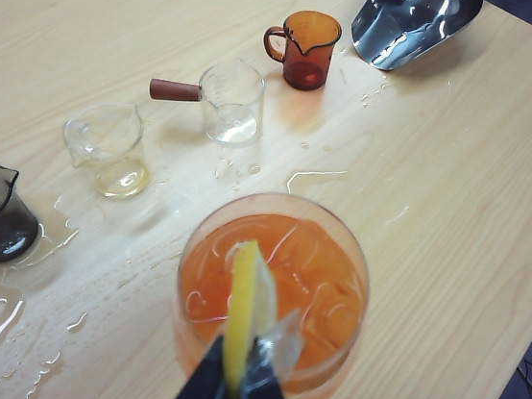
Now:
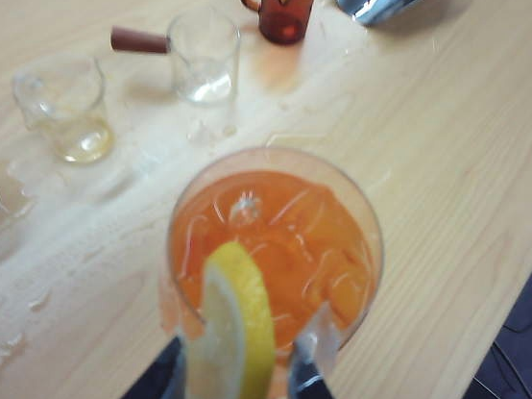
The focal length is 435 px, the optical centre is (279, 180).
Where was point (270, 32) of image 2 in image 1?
[293, 79]
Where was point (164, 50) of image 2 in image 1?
[196, 98]
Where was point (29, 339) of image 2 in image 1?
[66, 359]
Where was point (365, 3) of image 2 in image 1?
[383, 51]
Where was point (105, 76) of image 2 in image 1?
[143, 121]
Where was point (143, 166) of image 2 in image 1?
[174, 201]
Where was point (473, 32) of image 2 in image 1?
[489, 74]
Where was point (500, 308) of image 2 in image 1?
[520, 342]
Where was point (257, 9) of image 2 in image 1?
[281, 59]
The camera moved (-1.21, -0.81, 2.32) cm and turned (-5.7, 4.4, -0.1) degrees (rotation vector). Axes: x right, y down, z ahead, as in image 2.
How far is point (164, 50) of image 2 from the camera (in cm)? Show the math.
In image 1: (196, 98)
Lens distortion: small
Corrected for the turn = (196, 98) rotated by (5.7, -4.4, 0.1) degrees = (158, 50)
Disparity in x = 158 - 164 = -6 px, too small to triangulate
Depth ≈ 37.1 cm
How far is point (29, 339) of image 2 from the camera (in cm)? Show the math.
In image 1: (66, 359)
Lens distortion: small
Corrected for the turn = (66, 359) rotated by (5.7, -4.4, 0.1) degrees = (31, 316)
Disparity in y = 316 - 339 = -23 px
Pixels from centre = 316 - 180 = 136 px
Depth = (focal length × move down - pixels from centre × move ahead) / disparity = (435 × (-0.81) - 136 × 2.32) / (-23) = (-352.35 - 315.52) / (-23) = -667.87 / (-23) = 29.0 cm
